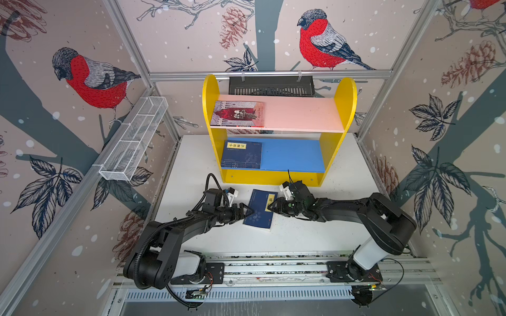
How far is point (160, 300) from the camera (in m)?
0.701
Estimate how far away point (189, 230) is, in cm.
54.7
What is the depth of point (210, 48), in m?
0.877
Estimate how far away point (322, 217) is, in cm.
65.6
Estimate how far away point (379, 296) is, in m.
0.695
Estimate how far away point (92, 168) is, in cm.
62.9
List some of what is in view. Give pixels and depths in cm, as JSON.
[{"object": "red illustrated book", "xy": [226, 113], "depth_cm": 73.3}, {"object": "white wire mesh basket", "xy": [124, 160], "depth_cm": 72.2}, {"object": "black mesh tray", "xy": [251, 86], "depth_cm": 96.5}]
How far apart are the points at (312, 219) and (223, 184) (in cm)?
49.8
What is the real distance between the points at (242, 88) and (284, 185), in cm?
51.7
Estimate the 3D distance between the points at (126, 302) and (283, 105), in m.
0.947
